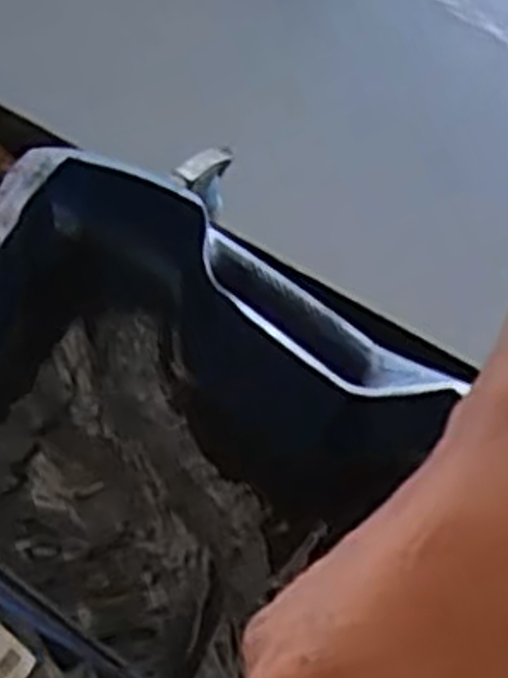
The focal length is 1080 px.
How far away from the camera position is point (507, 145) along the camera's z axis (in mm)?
2095

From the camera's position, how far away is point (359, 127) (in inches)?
80.14

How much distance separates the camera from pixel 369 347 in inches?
22.83

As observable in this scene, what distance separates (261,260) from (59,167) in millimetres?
123

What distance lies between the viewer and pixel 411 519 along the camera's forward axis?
0.322 metres

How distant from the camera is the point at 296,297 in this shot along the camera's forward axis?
597 millimetres

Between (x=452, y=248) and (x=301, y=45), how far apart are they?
504 mm

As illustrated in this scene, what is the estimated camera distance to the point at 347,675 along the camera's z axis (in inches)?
11.89

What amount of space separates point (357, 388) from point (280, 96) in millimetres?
1514

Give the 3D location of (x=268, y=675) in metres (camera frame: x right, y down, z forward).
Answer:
(0.004, 0.092, 0.312)

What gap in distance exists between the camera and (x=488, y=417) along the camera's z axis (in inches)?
13.05

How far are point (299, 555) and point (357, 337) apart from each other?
0.388 ft

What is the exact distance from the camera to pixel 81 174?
591 millimetres

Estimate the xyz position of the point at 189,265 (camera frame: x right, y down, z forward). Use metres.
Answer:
(-0.037, -0.043, 0.620)

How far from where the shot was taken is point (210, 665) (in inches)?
22.54

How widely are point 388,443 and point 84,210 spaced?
0.710 ft

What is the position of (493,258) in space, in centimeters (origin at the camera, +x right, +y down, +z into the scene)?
(47.3, -16.3, 217.4)
